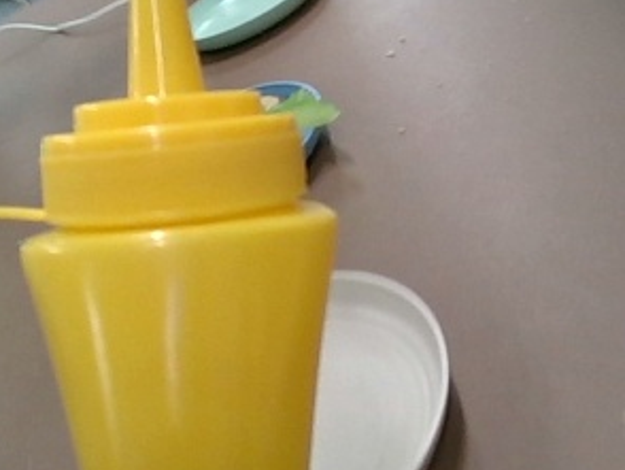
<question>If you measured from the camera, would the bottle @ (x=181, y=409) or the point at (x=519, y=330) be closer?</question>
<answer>bottle @ (x=181, y=409)</answer>
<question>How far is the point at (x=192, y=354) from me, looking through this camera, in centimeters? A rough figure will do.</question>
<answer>9</answer>
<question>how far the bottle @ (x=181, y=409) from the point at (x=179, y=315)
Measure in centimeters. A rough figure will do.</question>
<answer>1</answer>
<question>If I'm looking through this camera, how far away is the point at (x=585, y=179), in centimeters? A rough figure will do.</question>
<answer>48</answer>
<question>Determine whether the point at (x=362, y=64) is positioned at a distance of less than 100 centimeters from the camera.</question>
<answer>yes</answer>
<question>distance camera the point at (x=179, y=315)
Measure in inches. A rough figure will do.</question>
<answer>4</answer>
